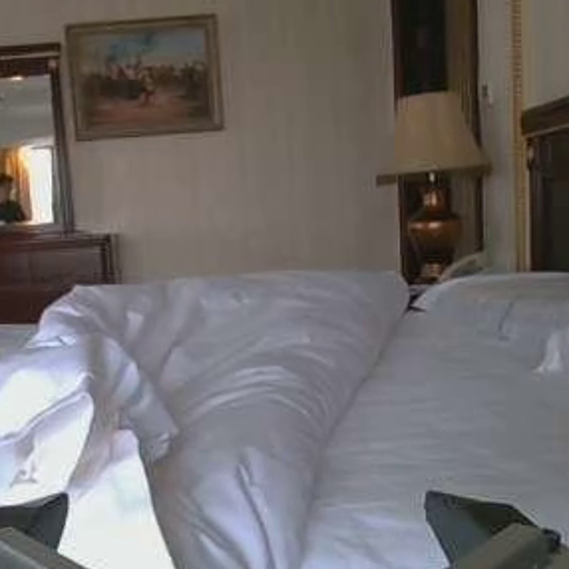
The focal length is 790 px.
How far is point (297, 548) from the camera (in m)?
0.780
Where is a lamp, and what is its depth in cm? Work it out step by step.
Location: (434, 144)
Endpoints: (421, 95), (458, 241)
Apparent size = sqrt((458 - 421)^2 + (241 - 95)^2) = 151 px
Actual size: about 57.4 cm
Depth = focal length * actual size / apparent size = 790 * 57.4 / 151 = 300.3 cm
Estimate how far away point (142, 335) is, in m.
1.097
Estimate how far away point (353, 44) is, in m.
4.228
